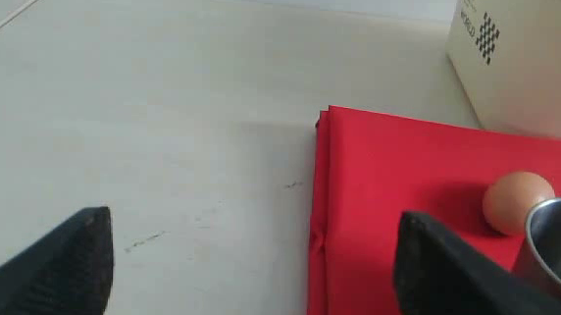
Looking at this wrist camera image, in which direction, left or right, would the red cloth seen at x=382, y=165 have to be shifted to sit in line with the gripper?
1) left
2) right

1) left

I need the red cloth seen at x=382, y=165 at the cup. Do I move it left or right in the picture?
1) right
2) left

1) right

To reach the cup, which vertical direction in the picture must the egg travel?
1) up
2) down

2) down

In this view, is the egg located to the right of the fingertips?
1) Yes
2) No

1) Yes

